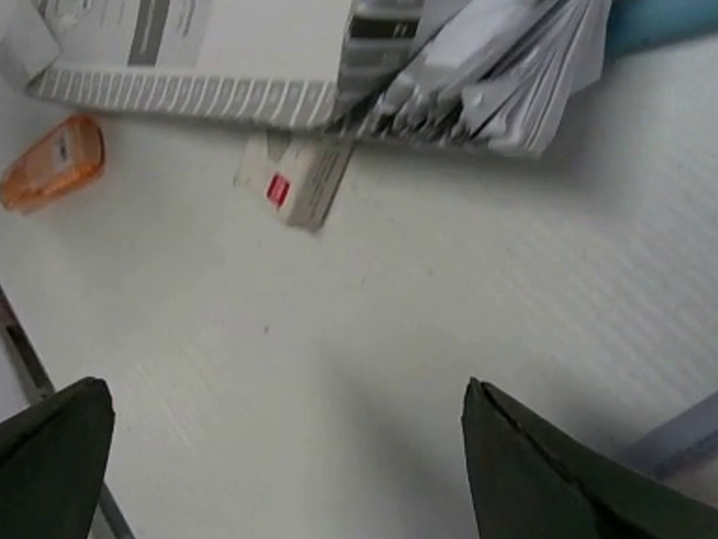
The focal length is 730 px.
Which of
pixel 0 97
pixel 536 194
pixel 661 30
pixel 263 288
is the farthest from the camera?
pixel 0 97

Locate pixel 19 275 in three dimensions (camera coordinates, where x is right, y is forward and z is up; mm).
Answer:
(-178, 374, -3)

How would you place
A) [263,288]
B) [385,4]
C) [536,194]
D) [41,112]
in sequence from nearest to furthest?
1. [385,4]
2. [536,194]
3. [263,288]
4. [41,112]

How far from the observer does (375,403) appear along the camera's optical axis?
0.229 m

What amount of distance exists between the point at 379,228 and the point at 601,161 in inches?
2.74

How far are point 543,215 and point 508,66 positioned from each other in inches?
2.21

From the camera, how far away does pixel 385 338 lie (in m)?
0.226

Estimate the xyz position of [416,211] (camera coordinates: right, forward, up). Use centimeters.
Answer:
(1.7, 21.7, 1.7)

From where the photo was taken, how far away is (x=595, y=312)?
184 millimetres

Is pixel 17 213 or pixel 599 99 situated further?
pixel 17 213

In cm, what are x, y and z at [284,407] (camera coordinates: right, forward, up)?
(-2.6, 25.5, -4.9)

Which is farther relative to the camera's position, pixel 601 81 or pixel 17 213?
pixel 17 213

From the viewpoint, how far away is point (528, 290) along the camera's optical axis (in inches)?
7.70

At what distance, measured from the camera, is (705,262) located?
0.168 meters

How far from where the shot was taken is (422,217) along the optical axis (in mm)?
216

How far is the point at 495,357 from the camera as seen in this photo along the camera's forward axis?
20.2 centimetres

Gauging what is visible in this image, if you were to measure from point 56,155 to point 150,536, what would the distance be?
173 mm

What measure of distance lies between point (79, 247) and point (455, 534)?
0.722 feet

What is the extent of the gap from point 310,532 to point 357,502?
2.7 cm

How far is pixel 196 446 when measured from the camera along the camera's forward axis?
288 millimetres

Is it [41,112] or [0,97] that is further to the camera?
[0,97]

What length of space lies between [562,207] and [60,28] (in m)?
0.215

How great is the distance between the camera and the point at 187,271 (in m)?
0.286
